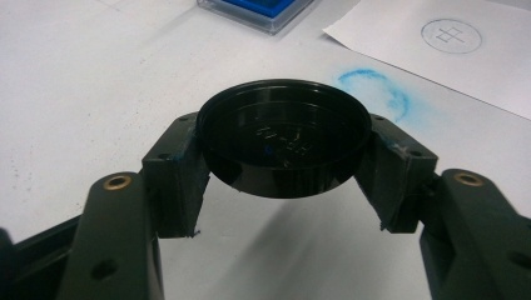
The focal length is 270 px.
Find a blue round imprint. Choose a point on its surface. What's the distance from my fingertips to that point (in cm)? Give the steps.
Where the fingertips would meet: pixel (277, 138), depth ~ 10.8 cm
Blue round imprint: pixel (386, 101), depth ~ 16.8 cm
Forward = object depth - fingertip depth = 16.8 - 10.8 = 6.0 cm
Right of the fingertips ~ 7.0 cm
Down from the fingertips ~ -2.6 cm
Straight-line distance = sqrt(forward**2 + right**2 + down**2) = sqrt(6.0**2 + 7.0**2 + (-2.6)**2) = 9.6 cm
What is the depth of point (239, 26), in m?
0.223
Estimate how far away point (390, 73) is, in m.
0.181
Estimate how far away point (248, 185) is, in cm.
7.2
